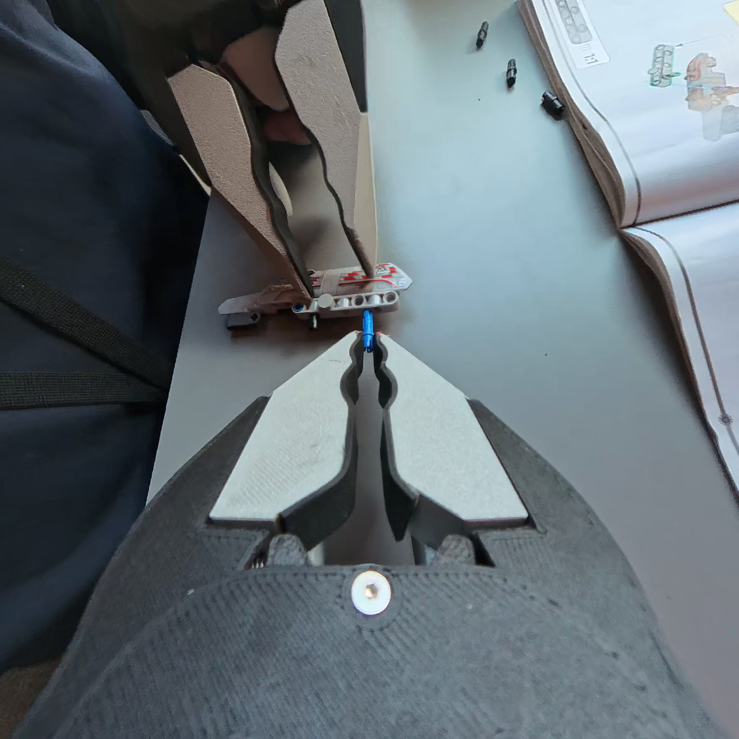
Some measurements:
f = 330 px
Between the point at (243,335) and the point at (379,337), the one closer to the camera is the point at (379,337).
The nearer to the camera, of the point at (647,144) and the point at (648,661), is the point at (648,661).
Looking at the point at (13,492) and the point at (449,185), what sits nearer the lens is the point at (13,492).
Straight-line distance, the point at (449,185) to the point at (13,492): 0.260m.
